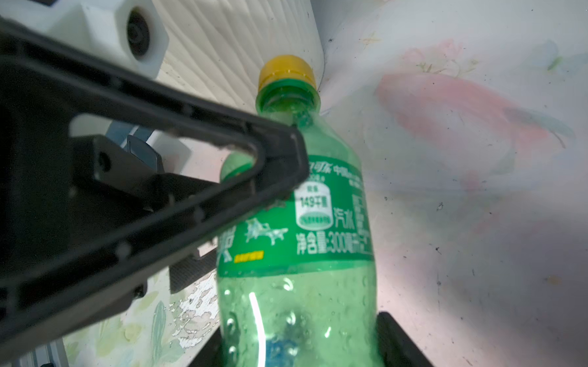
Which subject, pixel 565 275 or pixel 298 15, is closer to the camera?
pixel 565 275

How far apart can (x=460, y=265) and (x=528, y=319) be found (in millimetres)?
50

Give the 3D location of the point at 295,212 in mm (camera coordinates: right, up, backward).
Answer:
(1, -8, -63)

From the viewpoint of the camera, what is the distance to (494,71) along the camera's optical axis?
22.4 cm

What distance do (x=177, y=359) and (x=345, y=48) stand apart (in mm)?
431

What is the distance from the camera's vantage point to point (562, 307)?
13.9 centimetres

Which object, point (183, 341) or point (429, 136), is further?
point (183, 341)

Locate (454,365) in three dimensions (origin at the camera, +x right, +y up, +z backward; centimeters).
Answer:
(11.9, -12.6, -15.1)

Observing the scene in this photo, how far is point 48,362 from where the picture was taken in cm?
33.7

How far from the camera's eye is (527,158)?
0.18m

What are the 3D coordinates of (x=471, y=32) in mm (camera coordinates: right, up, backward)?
(202, 160, -253)

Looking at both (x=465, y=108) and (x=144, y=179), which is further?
(x=465, y=108)

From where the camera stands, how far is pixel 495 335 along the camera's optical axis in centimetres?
14.8

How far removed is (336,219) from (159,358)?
0.32 meters

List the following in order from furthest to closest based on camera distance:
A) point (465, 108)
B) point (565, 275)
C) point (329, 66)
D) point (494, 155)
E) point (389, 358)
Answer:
1. point (329, 66)
2. point (465, 108)
3. point (494, 155)
4. point (565, 275)
5. point (389, 358)

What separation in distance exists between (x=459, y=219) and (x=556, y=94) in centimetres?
13.8

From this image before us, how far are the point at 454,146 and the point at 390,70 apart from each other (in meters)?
0.12

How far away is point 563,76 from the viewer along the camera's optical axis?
196 millimetres

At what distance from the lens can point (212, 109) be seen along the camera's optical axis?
0.206 ft

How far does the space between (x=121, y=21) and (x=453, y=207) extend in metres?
0.24

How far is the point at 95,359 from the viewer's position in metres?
0.30

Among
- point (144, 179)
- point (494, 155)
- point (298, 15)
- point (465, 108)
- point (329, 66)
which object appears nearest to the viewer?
point (144, 179)

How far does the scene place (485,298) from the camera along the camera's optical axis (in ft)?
0.52
